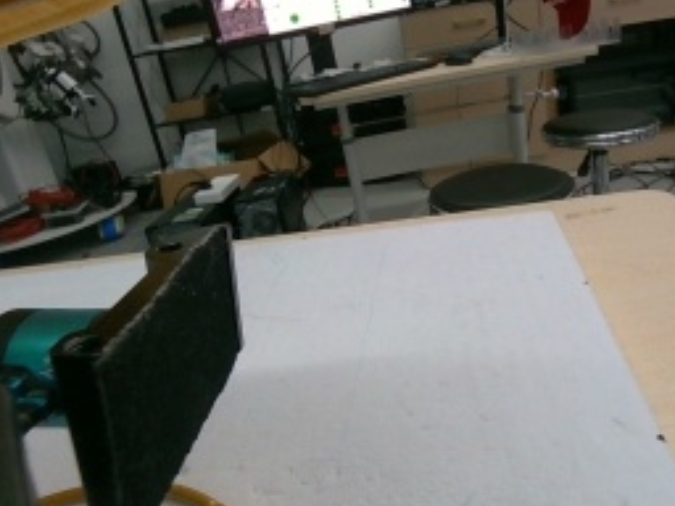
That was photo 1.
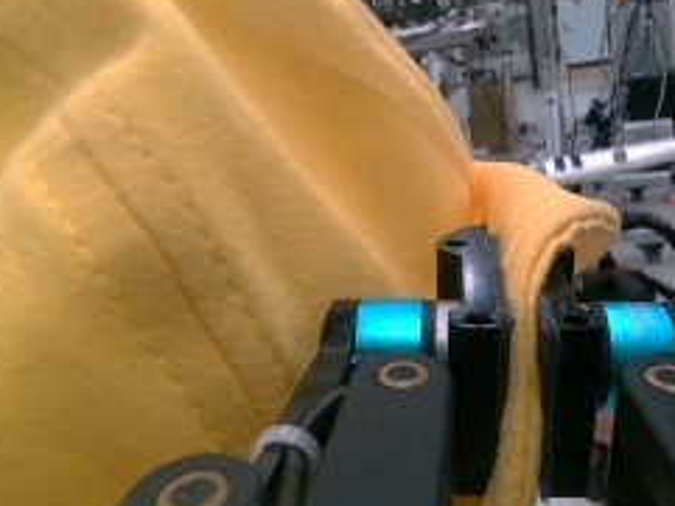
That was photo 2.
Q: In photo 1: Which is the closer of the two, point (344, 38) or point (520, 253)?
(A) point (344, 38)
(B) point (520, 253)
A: B
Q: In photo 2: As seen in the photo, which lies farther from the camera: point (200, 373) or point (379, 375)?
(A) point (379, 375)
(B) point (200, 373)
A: B
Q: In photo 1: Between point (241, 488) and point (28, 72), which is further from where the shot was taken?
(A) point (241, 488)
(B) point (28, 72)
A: B
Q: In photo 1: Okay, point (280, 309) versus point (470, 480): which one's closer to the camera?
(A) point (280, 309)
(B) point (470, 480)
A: B
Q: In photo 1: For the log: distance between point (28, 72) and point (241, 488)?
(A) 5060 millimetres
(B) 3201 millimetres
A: B
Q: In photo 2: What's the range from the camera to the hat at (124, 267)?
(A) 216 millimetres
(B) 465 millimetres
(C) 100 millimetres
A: C
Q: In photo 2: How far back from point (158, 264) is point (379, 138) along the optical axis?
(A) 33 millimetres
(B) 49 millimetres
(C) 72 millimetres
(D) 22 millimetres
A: B
